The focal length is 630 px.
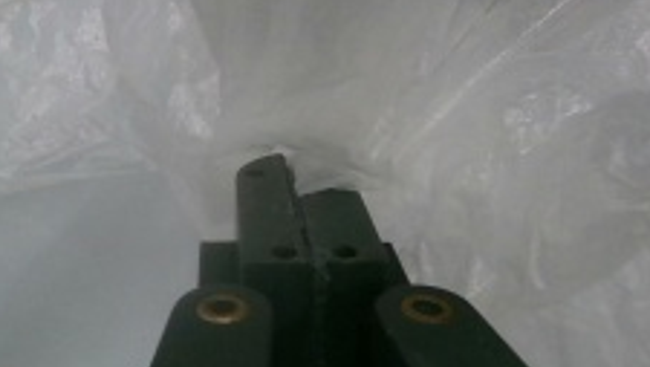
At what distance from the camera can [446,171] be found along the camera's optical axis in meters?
0.16

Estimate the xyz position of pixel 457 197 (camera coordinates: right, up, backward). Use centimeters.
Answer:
(3.1, -0.3, -15.7)

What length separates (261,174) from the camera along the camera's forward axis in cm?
11.2

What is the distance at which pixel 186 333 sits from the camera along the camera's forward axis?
6.7cm

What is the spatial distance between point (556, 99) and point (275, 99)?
8.0 centimetres

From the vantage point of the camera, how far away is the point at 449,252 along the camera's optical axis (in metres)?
0.16

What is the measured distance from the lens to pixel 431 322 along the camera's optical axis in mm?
73

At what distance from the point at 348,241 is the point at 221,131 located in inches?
2.09

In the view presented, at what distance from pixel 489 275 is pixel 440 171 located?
0.090 feet

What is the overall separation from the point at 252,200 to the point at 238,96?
38mm

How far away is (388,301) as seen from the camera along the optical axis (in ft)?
0.25

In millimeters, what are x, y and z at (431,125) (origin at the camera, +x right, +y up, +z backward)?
(25, 14, -158)

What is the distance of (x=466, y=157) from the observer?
0.523 feet

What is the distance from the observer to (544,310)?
6.18 inches

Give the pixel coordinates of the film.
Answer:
(287, 79)
